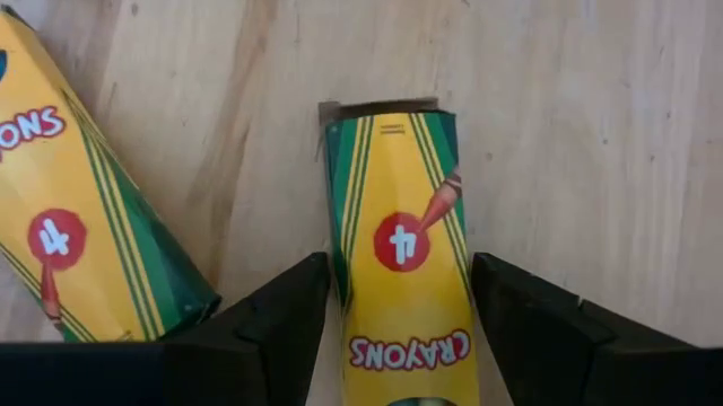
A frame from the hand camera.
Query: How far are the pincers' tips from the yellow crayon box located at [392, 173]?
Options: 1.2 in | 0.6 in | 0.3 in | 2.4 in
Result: 1.2 in
